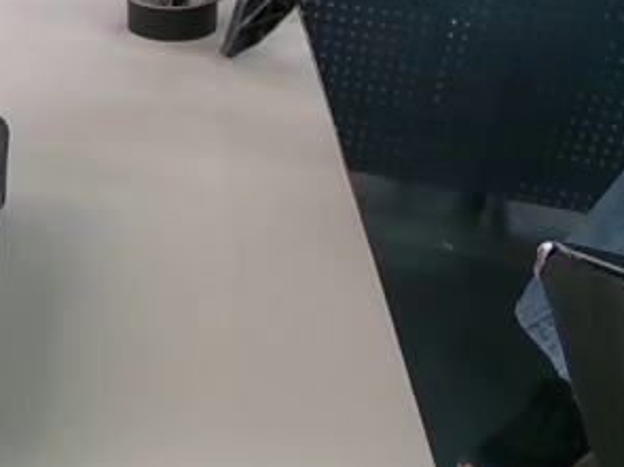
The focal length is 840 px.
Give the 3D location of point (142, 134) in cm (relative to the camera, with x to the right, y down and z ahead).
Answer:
(-7.1, -4.1, 34.0)

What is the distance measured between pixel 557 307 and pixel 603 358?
1.4 centimetres

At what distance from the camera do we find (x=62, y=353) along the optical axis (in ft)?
0.734

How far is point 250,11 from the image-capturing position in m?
0.419

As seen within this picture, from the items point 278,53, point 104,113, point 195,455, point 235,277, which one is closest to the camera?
point 195,455

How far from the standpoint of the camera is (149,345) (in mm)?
232

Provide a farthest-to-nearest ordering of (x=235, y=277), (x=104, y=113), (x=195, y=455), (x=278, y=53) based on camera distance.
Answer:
(x=278, y=53) > (x=104, y=113) > (x=235, y=277) > (x=195, y=455)

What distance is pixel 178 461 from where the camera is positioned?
0.199 m

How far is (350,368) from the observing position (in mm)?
239

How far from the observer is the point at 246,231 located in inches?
11.42

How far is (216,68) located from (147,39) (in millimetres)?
52

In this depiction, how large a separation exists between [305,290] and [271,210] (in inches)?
1.86

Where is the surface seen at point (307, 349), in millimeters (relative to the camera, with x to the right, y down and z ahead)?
(-2, 33, 242)

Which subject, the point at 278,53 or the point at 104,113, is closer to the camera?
the point at 104,113

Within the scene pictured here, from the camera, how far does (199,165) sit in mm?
324

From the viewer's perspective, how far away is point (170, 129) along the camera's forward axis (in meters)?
0.347

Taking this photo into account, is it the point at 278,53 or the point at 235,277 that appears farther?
the point at 278,53

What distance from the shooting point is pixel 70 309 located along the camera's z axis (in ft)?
0.787

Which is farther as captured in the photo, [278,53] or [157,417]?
[278,53]

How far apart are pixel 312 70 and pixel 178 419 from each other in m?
0.243

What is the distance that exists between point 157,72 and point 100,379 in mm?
213

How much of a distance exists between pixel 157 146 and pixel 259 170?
43 mm

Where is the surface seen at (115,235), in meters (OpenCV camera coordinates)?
(-0.066, 0.001, 0.275)
